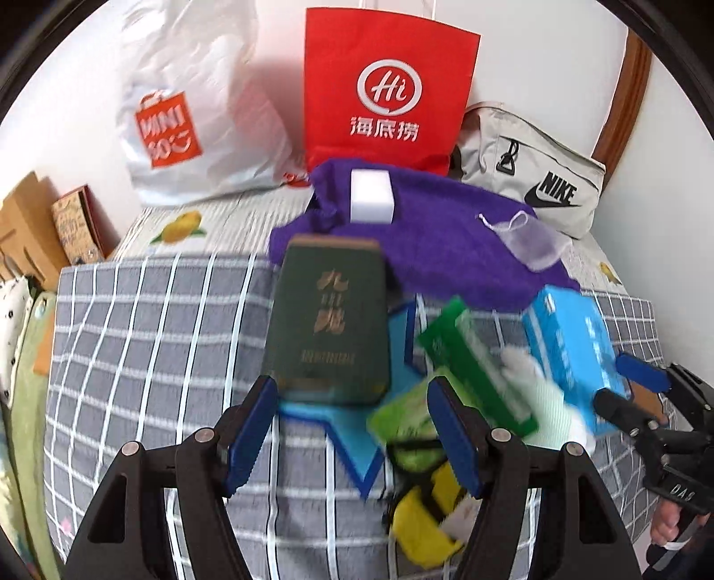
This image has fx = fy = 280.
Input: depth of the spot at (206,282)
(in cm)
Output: 24 centimeters.
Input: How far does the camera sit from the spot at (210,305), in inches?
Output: 9 inches.
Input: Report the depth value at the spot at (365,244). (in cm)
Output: 22 centimeters.
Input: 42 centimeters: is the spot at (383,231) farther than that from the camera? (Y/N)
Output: N.
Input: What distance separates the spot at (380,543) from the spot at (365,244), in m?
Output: 0.23 meters.
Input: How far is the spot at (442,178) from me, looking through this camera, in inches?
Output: 14 inches.
